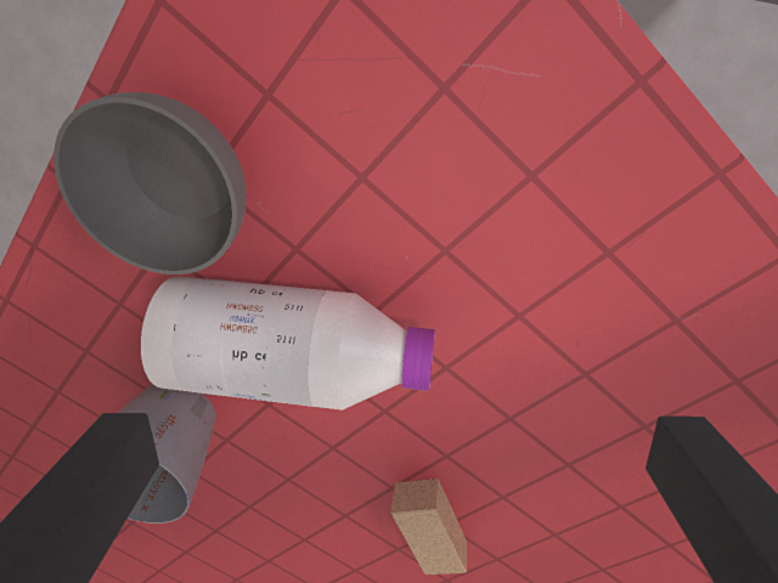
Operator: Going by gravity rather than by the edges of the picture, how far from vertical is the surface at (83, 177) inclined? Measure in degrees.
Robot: ~11 degrees
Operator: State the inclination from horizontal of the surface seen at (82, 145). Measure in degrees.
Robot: ~76 degrees
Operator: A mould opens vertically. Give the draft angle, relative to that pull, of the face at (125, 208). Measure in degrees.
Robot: ~33 degrees
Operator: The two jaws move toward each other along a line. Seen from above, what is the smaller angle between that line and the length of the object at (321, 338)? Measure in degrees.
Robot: ~2 degrees
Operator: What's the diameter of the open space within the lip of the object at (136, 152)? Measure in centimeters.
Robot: ~7.6 cm
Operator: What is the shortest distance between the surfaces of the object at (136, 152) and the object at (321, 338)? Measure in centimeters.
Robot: ~0.9 cm
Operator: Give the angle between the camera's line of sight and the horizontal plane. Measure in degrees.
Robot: ~55 degrees
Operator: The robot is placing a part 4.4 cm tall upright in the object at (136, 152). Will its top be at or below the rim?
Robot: Nope
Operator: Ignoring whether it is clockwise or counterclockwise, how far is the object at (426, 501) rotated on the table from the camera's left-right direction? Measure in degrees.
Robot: ~70 degrees
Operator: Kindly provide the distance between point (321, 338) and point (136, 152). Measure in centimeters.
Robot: ~12.4 cm
